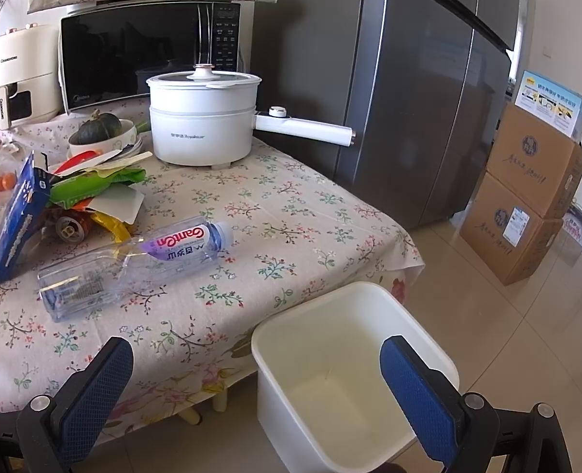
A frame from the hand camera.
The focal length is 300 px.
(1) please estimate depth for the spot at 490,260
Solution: 97.7 centimeters
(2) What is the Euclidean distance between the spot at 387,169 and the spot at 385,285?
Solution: 36.8 centimeters
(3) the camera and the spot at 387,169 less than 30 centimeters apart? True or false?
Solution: false
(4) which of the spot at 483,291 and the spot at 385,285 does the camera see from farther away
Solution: the spot at 483,291
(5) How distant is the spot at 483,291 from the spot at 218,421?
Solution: 91.4 centimeters
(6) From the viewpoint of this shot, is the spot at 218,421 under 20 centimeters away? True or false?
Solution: false
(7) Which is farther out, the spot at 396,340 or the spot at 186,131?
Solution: the spot at 186,131
